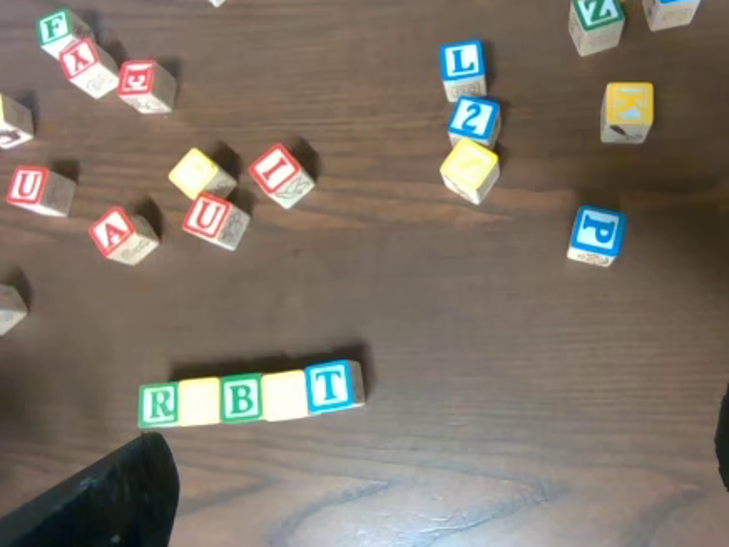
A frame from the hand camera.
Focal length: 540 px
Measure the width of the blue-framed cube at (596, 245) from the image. Looks like 31 mm.
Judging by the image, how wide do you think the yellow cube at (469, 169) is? I'd say 36 mm.
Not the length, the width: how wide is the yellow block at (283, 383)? Approximately 29 mm.
